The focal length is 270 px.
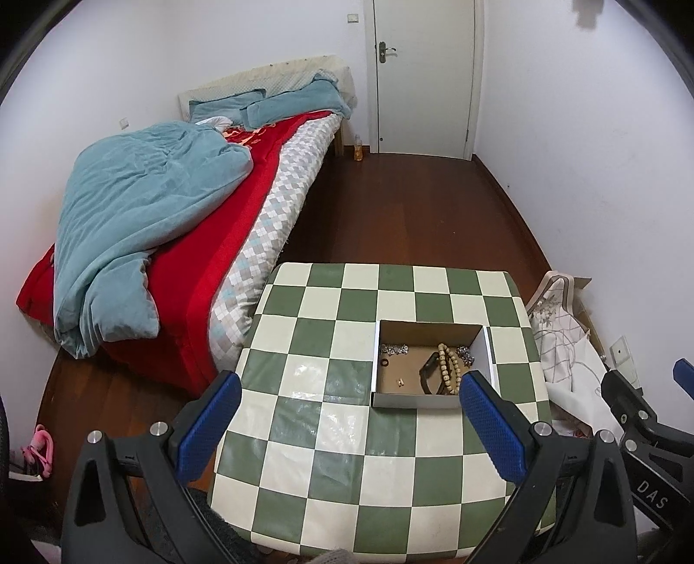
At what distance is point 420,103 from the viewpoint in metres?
1.726

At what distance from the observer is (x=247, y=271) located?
59.5 cm

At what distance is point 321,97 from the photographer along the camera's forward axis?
1.528 meters

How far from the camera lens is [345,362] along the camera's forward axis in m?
0.448

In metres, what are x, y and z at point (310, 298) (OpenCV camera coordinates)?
(-0.078, 0.009, 0.543)

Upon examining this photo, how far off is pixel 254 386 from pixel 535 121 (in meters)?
1.719

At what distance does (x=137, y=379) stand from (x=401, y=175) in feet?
6.868

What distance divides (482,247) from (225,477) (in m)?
1.443

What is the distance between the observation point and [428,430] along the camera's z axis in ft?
1.186

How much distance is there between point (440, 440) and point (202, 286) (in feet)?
1.773

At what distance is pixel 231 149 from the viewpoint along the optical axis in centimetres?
80.5

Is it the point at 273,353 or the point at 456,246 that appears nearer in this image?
the point at 273,353

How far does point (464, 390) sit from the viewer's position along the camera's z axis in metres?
0.104

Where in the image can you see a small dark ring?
(384, 362)

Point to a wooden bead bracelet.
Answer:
(447, 367)

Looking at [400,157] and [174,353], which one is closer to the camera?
[174,353]

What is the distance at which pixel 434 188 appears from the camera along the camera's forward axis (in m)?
1.710

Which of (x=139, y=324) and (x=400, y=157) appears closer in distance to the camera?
(x=139, y=324)

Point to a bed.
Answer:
(182, 226)

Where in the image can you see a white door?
[427,74]

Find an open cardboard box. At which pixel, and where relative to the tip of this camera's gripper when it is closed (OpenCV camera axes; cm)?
[417, 401], offset (9.9, 12.1, 22.5)

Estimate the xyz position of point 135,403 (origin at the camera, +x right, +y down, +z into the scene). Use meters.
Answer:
(-0.910, 0.464, 0.792)
